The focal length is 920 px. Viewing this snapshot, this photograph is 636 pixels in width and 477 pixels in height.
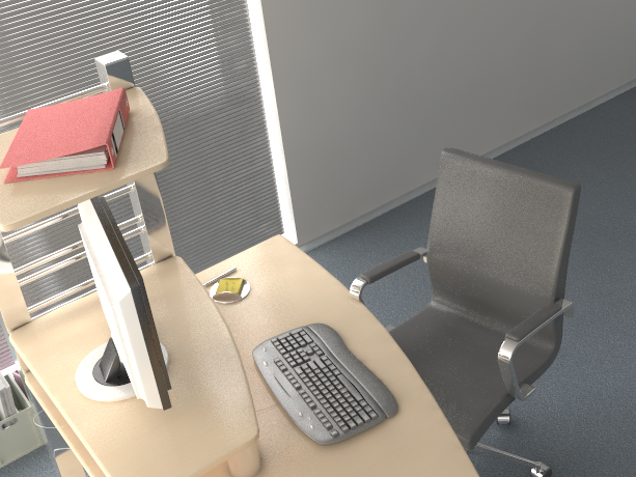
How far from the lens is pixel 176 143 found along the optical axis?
12.7ft

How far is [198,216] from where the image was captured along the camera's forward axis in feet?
13.5

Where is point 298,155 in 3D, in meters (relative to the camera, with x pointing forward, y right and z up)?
(4.20, -0.09, 0.38)

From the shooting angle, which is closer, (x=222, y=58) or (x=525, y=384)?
(x=525, y=384)

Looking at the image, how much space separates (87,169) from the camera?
87.5 inches

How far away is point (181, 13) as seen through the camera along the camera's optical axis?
12.0ft

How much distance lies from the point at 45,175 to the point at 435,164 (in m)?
2.85

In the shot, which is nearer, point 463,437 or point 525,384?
point 463,437

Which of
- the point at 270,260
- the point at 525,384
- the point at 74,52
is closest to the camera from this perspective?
the point at 525,384

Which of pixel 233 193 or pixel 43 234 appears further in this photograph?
pixel 233 193

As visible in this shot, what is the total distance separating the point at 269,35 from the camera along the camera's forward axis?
3.84 m

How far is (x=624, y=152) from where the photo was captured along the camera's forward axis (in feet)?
16.0

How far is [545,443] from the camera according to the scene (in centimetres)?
328

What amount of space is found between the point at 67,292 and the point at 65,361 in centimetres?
30

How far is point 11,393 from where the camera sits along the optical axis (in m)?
3.71

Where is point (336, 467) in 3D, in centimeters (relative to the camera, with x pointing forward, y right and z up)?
(235, 5, -57)

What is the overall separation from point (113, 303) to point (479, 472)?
161cm

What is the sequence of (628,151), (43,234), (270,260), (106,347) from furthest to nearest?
1. (628,151)
2. (43,234)
3. (270,260)
4. (106,347)

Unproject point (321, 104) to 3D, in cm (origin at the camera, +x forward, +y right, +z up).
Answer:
(416, 1, 61)

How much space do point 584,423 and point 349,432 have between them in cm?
129

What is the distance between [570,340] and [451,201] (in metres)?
1.06

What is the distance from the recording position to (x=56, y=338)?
266cm

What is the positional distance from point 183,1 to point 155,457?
202 centimetres
